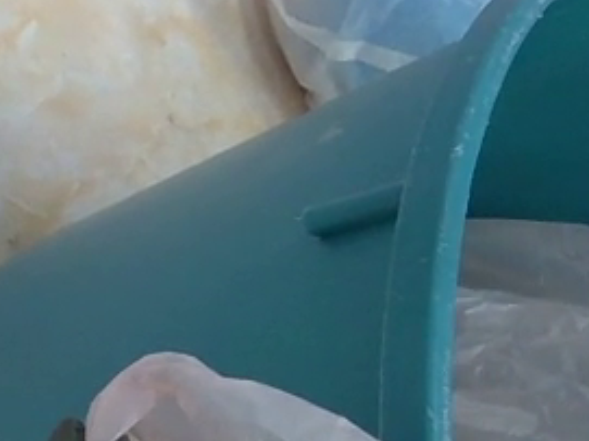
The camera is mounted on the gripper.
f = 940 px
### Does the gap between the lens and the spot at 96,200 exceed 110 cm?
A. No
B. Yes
A

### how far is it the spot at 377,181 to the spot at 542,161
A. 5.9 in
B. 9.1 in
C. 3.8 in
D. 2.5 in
A

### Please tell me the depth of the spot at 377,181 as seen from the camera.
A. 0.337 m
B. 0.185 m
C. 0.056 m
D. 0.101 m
B

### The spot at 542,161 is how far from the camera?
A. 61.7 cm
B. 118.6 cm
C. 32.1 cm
C

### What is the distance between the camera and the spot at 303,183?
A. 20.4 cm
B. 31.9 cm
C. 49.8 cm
A

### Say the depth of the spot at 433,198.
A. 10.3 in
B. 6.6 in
B

